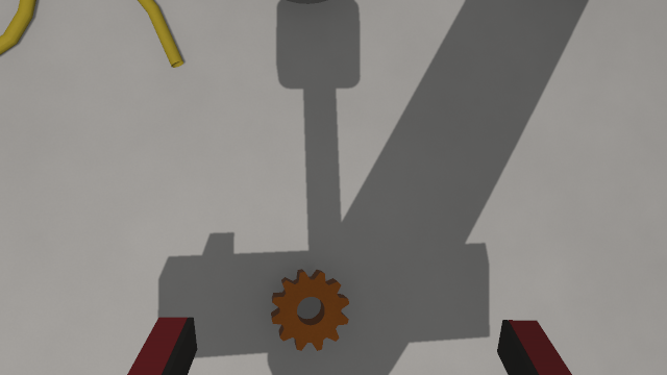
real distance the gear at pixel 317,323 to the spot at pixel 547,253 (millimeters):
127
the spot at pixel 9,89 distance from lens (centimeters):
21.1
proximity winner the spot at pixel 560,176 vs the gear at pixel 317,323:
gear at pixel 317,323
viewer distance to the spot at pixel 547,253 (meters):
0.243
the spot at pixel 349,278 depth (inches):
8.9
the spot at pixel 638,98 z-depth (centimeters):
25.9
